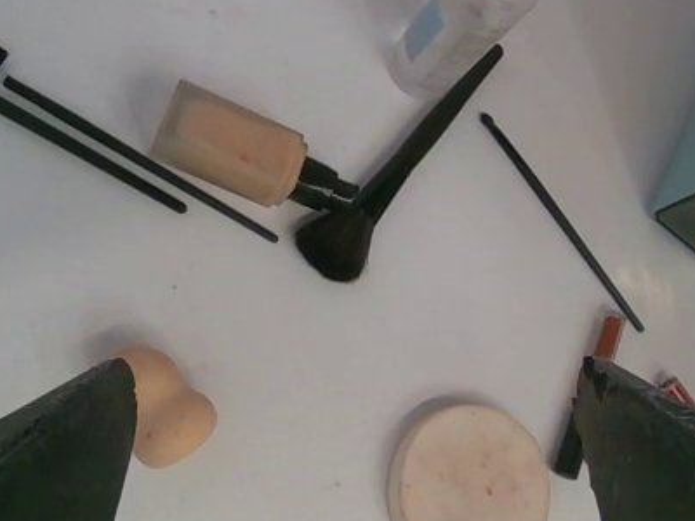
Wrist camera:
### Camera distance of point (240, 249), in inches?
Approx. 14.8 inches

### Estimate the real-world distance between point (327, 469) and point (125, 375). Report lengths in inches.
Approx. 9.2 inches

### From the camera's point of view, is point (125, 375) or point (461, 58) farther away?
Point (461, 58)

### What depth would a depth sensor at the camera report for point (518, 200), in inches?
Approx. 17.6 inches

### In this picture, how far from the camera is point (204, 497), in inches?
Approx. 13.3 inches

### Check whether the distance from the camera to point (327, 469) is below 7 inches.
Nope

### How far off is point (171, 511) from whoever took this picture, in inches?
Approx. 13.1 inches

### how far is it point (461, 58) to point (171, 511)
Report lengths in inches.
Approx. 10.5 inches

